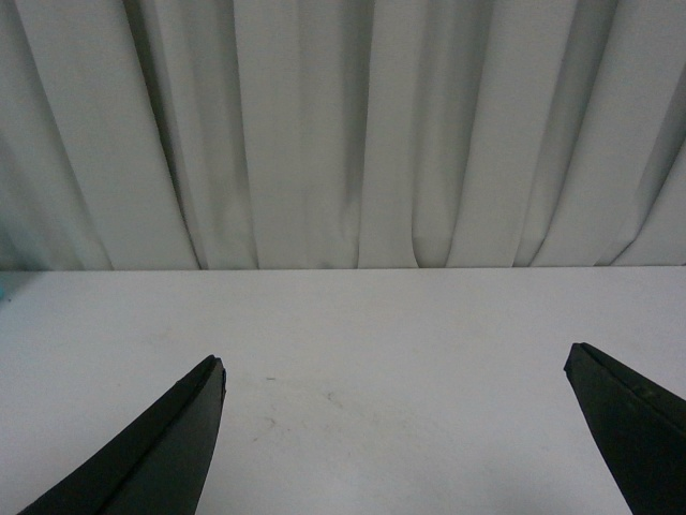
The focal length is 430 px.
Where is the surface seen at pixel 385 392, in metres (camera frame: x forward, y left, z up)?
(0.430, -0.042, -0.130)

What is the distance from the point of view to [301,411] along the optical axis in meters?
0.41

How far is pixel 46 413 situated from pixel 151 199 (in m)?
0.26

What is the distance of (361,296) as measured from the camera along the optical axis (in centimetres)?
57.1

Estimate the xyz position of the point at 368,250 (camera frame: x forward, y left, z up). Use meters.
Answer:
(0.569, -0.033, 0.016)

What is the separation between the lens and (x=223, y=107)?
470 millimetres

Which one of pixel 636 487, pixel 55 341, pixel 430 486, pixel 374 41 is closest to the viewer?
pixel 636 487

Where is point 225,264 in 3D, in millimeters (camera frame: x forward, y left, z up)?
(593, 164, -2)

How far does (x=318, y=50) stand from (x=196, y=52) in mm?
124

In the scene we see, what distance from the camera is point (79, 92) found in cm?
44.5

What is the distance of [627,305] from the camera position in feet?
1.80

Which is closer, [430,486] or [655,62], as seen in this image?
[430,486]

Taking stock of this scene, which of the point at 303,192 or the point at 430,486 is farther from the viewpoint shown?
the point at 303,192

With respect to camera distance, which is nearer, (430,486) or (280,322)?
(430,486)

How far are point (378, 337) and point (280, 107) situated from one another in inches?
10.95

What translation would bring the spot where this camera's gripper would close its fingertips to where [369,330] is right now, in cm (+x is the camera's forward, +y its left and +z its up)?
(41.0, -2.3, -5.9)

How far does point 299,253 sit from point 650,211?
1.467ft

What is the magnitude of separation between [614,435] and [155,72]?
0.50 metres

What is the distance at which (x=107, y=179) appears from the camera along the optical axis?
506 millimetres

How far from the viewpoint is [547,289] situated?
0.58 metres

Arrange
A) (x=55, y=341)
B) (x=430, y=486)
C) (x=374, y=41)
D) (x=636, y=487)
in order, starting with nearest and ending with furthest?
(x=636, y=487) < (x=430, y=486) < (x=374, y=41) < (x=55, y=341)

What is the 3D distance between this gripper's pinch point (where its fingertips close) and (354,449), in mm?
307

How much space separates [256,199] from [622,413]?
475 millimetres

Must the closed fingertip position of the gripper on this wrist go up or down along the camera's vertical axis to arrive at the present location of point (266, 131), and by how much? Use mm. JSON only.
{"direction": "up", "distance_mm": 166}

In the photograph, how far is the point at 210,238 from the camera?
1.834ft

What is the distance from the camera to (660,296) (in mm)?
563

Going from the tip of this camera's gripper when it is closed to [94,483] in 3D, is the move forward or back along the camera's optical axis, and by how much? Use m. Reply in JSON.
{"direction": "back", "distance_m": 0.038}
